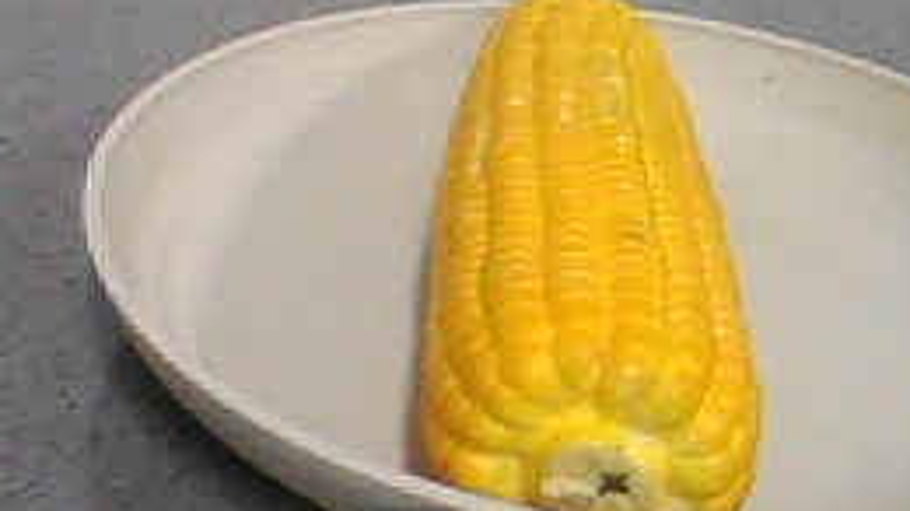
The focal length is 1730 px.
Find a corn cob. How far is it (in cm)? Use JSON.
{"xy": [582, 376], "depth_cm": 23.8}
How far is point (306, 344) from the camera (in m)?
0.31
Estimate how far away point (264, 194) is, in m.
0.35
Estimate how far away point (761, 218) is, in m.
0.36
